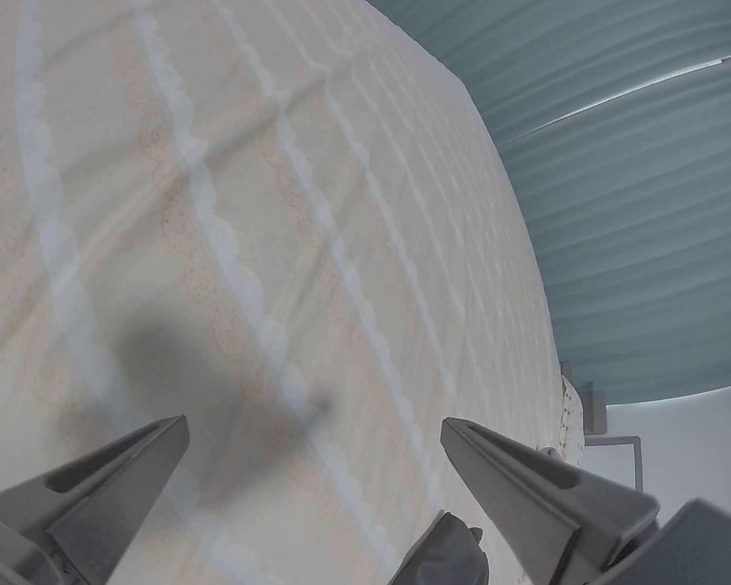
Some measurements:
The z-distance from the camera to the spot at column 109, row 223 is 8cm.
The straight-line distance between the spot at column 384, row 303 and the spot at column 318, row 327 is 7cm.
Between the spot at column 157, row 141 and the spot at column 388, row 532, the greater distance from the camera belongs to the spot at column 388, row 532.
The distance from the camera to the spot at column 495, row 116 minus the distance to the spot at column 392, row 244 comes out to 99cm.
The spot at column 495, row 116 and the spot at column 388, row 532 sit about 164cm from each other.
Relative to the camera, the spot at column 384, row 303 sits at a depth of 21cm.
